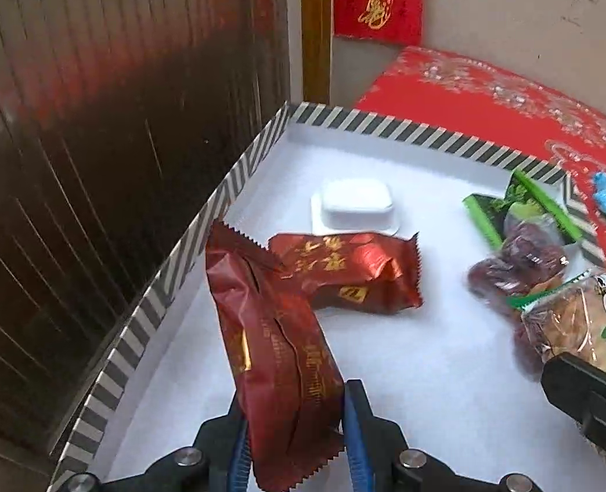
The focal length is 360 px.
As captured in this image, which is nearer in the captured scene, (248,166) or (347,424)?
(347,424)

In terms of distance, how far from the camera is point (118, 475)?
109mm

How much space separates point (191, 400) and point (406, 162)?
214 mm

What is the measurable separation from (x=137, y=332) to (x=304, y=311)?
68 millimetres

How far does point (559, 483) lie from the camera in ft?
0.34

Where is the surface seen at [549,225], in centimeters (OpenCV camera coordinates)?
(12.7, -1.6, 15.3)

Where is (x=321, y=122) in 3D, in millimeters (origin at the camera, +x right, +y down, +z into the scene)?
(14, -93, 256)

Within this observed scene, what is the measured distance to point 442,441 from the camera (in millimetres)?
123

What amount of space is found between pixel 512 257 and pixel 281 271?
0.12 m

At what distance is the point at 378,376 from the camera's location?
145 millimetres

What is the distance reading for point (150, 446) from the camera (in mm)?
121

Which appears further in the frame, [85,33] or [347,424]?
[85,33]

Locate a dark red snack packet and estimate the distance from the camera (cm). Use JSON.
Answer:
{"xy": [279, 360], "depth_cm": 9.1}

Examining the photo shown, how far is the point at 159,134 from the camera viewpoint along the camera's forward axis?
1.265ft

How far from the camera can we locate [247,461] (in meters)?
0.08

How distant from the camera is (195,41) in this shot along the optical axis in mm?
384

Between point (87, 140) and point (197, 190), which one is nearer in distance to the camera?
point (87, 140)

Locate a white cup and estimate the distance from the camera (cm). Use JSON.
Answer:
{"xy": [357, 203], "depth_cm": 20.0}

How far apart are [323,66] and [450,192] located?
0.54 meters
